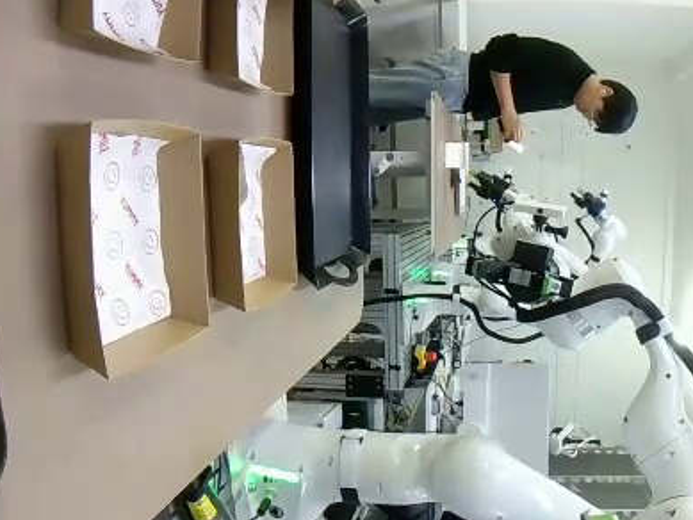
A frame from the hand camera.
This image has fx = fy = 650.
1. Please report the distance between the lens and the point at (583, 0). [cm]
Depth: 406.7 centimeters.
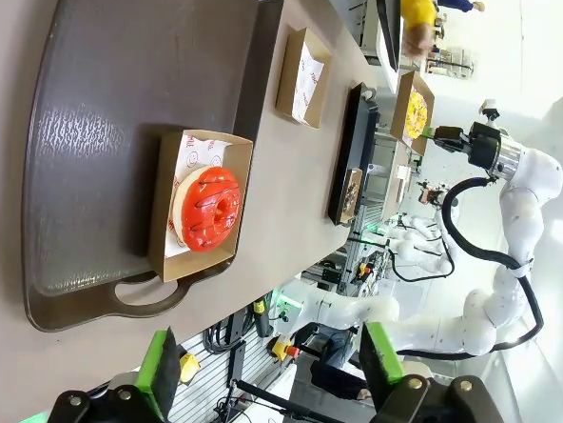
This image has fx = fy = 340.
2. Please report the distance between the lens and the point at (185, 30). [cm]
Depth: 30.1 centimeters.
